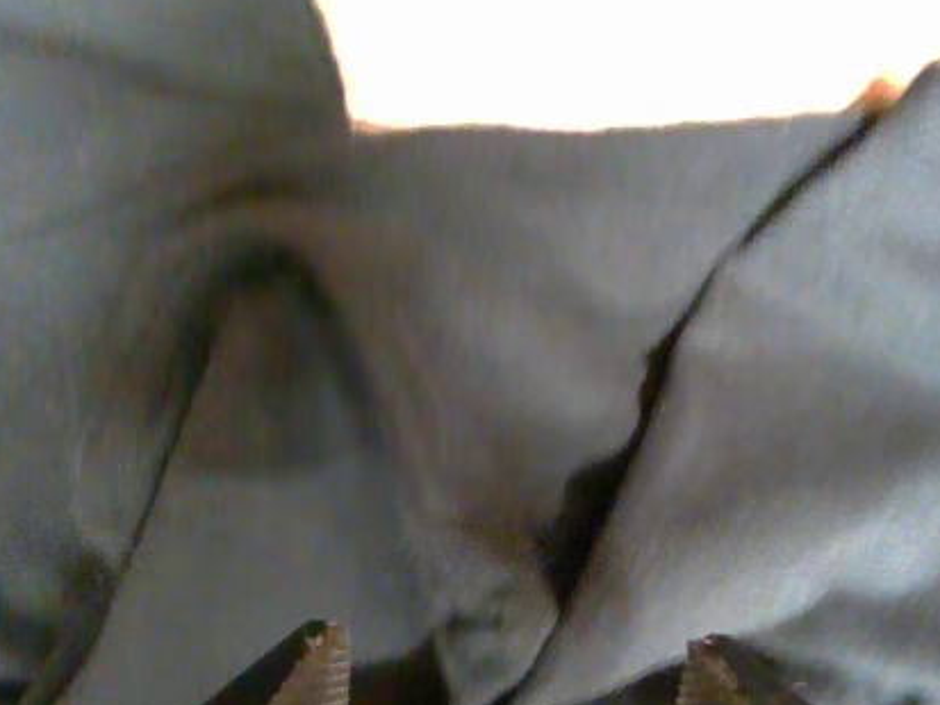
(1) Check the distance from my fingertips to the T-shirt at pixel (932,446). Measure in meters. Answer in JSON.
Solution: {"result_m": 0.126}
